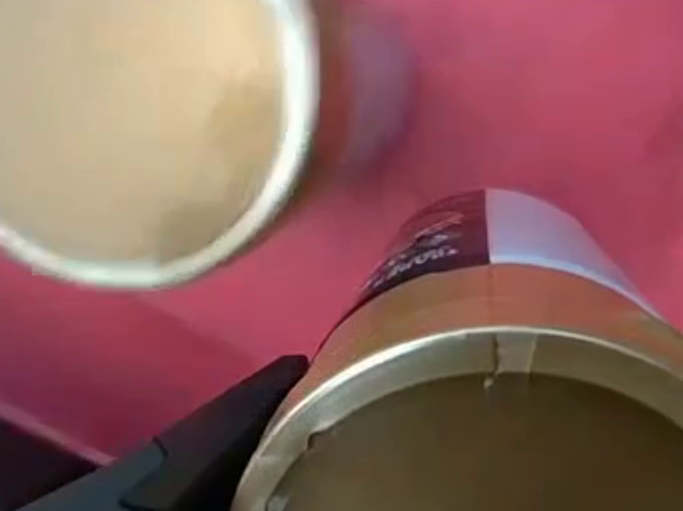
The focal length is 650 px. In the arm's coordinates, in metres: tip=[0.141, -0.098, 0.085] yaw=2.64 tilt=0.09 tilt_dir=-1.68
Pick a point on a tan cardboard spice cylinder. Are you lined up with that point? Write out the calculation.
Tan cardboard spice cylinder: pixel (146, 74)
Spot straight below the gripper: (480, 386)
Error right in the image ≈ -0.047 m
Error up in the image ≈ 0.051 m
Image right, in the arm's axes = (cos(yaw), sin(yaw)) = (cos(2.64), sin(2.64)) = (-0.877, 0.481)
Image up, in the arm's axes = (-sin(yaw), cos(yaw)) = (-0.481, -0.877)
Move = error right × image right + error up × image up = -0.047 × (-0.877, 0.481) + 0.051 × (-0.481, -0.877) = (0.017, -0.067) m
New position = tip + move = (0.141, -0.098) + (0.017, -0.067) = (0.158, -0.165) m
Length of the move = √(0.017² + (-0.067)²) = 0.069 m
Lined up (within 0.02 m)? 0.069 ≥ 0.02, so no
